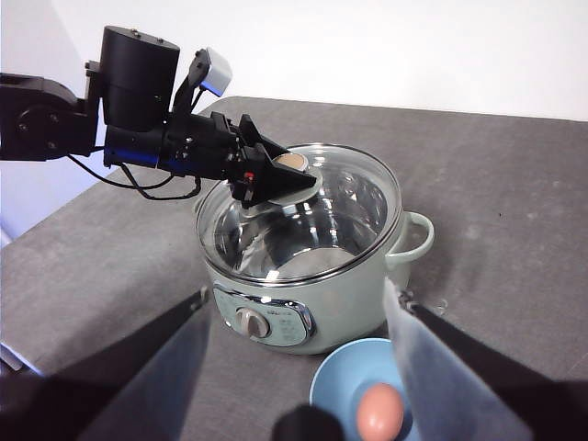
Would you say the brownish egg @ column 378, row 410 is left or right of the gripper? right
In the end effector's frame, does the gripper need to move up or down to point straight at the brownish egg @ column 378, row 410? down
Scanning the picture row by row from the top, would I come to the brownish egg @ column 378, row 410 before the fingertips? no
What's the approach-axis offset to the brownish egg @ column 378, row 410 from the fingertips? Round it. 17 centimeters
